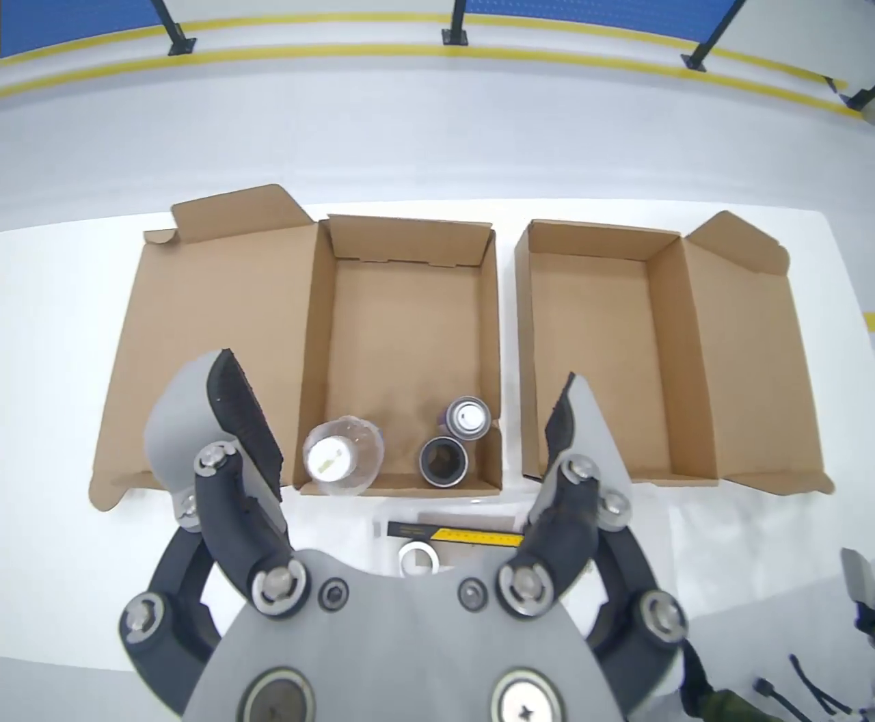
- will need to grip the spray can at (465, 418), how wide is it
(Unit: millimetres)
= 46
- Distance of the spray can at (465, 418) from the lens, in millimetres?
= 318
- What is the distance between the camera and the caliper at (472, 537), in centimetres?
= 37.8
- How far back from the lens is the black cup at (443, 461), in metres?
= 0.345
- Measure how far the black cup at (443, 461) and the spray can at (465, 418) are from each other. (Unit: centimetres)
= 6.0
